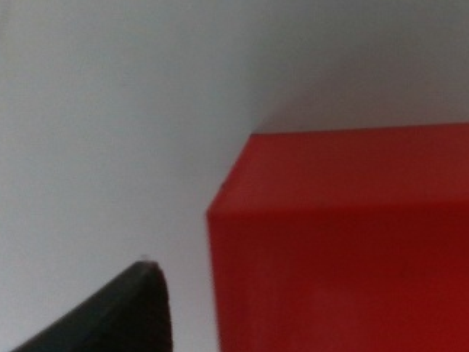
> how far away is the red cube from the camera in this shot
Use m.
approximately 0.093 metres
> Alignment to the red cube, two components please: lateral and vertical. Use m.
right by 0.001 metres and up by 0.029 metres
